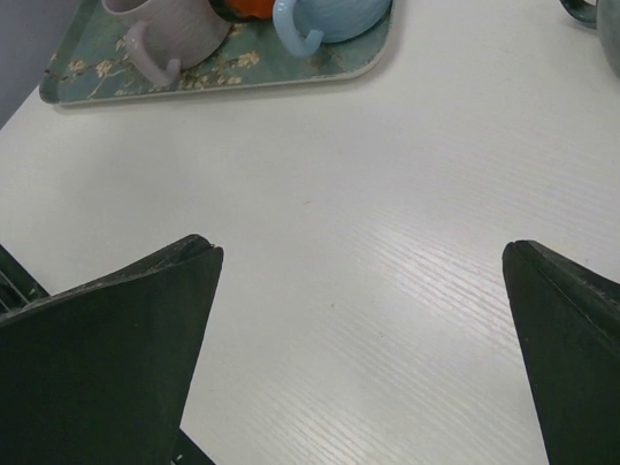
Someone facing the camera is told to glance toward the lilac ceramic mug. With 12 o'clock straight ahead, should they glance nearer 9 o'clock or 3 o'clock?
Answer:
3 o'clock
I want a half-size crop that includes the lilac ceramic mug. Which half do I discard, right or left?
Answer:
right
